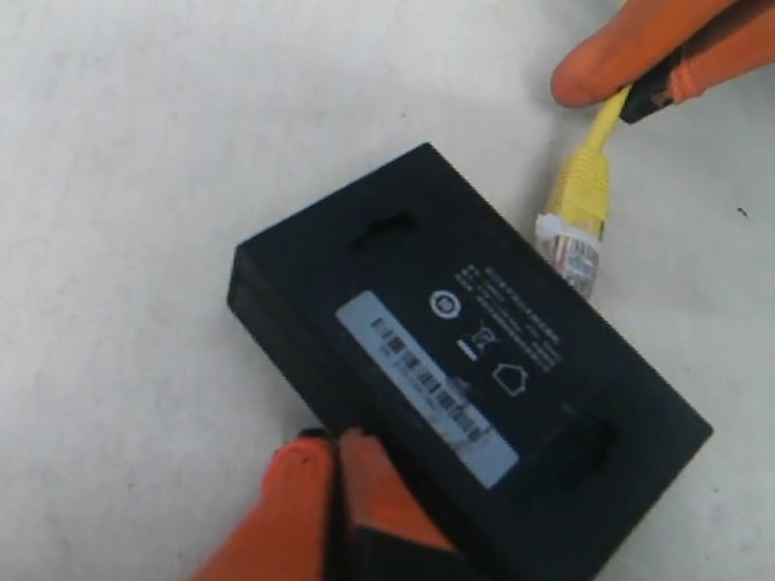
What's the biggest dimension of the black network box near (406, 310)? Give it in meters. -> ~0.077 m
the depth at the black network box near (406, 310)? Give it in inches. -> ~4.7 in
